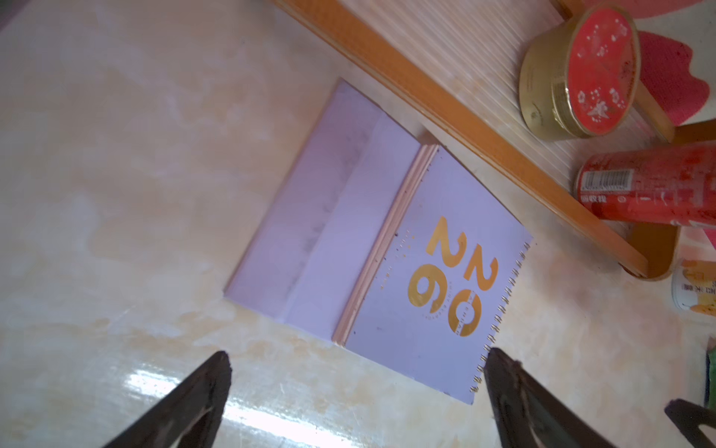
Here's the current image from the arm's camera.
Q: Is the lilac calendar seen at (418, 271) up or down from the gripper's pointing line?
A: down
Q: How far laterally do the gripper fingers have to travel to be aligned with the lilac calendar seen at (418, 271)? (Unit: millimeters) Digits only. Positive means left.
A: -47
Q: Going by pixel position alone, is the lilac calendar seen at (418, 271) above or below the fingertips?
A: above
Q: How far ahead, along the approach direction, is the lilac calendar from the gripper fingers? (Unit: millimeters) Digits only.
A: 85
